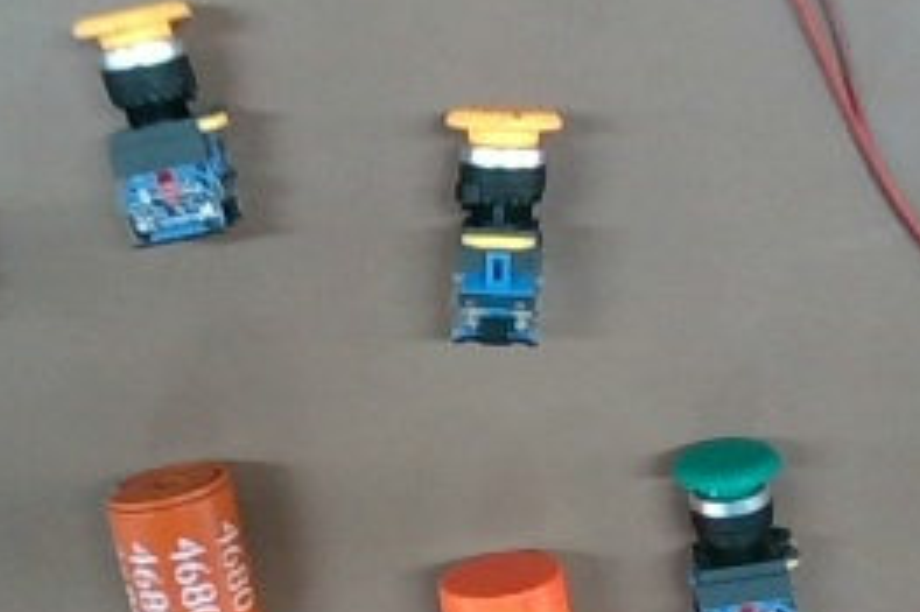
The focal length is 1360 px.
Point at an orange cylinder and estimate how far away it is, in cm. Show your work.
Pixel: (176, 526)
Endpoints: (129, 597), (248, 570)
Size in pixels = sqrt((248 - 129)^2 + (597 - 570)^2) = 122 px
Real size: about 4.3 cm
Distance = focal length * real size / size in pixels = 1360 * 4.3 / 122 = 47.9 cm
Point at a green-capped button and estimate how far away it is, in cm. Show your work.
Pixel: (729, 466)
Endpoints: (673, 470), (778, 470)
Size in pixels = 778 - 673 = 105 px
Real size: about 3.6 cm
Distance = focal length * real size / size in pixels = 1360 * 3.6 / 105 = 46.6 cm
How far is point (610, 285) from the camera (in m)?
0.485
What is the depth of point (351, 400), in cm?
50.2
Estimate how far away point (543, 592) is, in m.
0.479
